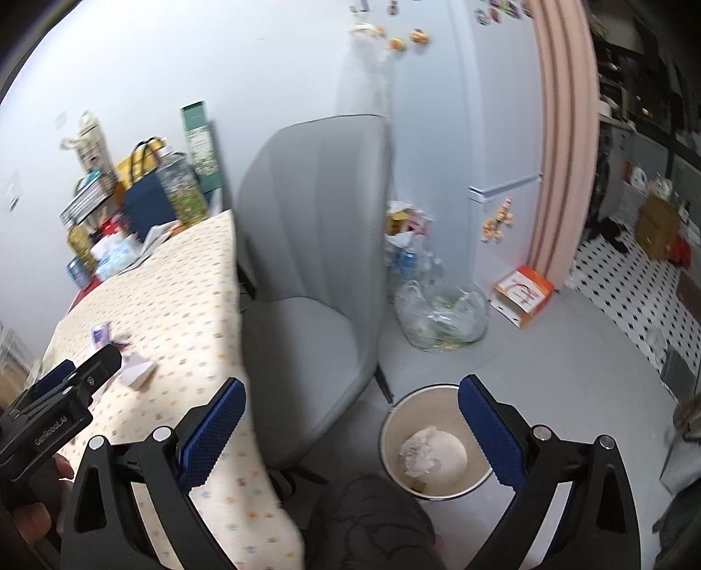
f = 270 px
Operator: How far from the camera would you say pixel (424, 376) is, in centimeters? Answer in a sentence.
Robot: The distance from the camera to pixel (424, 376) is 97.2 cm.
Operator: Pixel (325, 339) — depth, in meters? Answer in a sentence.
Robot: The depth of pixel (325, 339) is 0.638 m.
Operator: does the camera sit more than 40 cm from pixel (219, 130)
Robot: yep
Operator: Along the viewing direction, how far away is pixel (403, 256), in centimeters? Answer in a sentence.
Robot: The camera sees pixel (403, 256) at a depth of 101.7 cm.
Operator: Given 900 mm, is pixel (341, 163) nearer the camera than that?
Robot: yep
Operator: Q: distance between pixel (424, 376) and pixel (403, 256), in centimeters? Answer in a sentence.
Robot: The Euclidean distance from pixel (424, 376) to pixel (403, 256) measures 47.0 cm.
